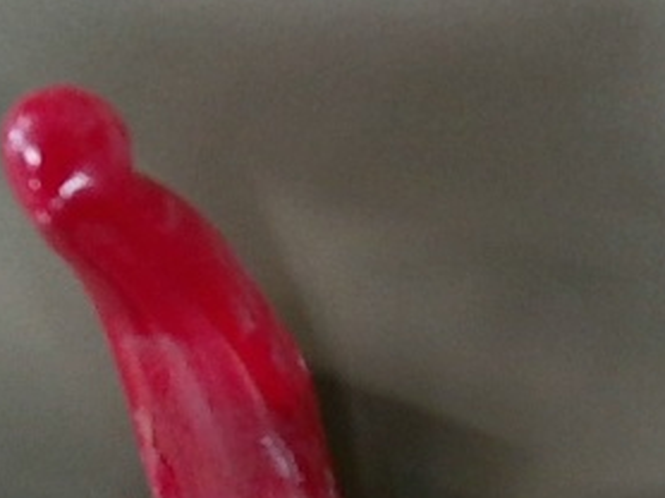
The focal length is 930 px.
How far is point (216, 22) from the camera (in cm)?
12.2
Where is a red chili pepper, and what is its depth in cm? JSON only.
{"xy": [211, 367], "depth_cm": 11.6}
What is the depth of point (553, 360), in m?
0.14
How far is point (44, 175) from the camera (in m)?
0.09
